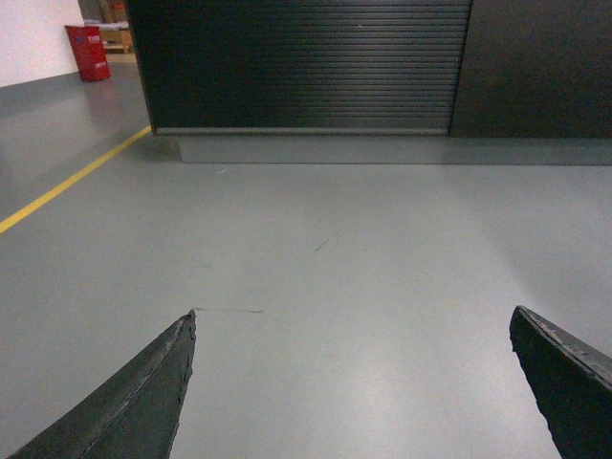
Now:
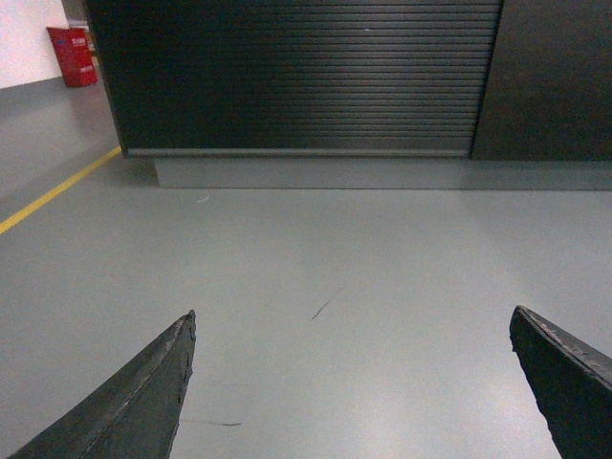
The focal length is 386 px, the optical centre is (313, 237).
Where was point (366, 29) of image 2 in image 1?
[358, 25]
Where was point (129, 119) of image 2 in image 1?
[157, 102]
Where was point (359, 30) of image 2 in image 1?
[351, 26]
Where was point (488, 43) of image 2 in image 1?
[460, 37]
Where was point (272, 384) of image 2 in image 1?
[284, 293]
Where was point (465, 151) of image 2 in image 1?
[444, 130]
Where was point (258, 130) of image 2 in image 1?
[267, 111]
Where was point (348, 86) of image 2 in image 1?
[344, 73]
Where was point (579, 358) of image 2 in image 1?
on the gripper
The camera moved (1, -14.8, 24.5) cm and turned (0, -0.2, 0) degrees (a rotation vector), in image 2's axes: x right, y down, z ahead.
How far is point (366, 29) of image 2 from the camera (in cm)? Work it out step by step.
In image 1: (358, 25)
Lens distortion: small
With the camera's turn undone = (358, 25) rotated by (0, 0.2, 0) degrees = (359, 25)
Parallax in x = 359 - 366 = -7 px, too small to triangulate
Depth by eye: about 123.1 cm
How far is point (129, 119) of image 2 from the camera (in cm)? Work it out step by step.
In image 1: (157, 102)
Lens distortion: small
With the camera's turn undone = (157, 102) rotated by (0, 0.2, 0) degrees = (159, 102)
Parallax in x = 159 - 129 = 30 px
Pixels from centre = 159 - 313 = -154 px
Depth = (focal length * move right - pixels from centre * move ahead) / parallax = (386 * 1 - (-154) * 24.5) / 30 = (386 - (-3773)) / 30 = 4159 / 30 = 138.6 cm
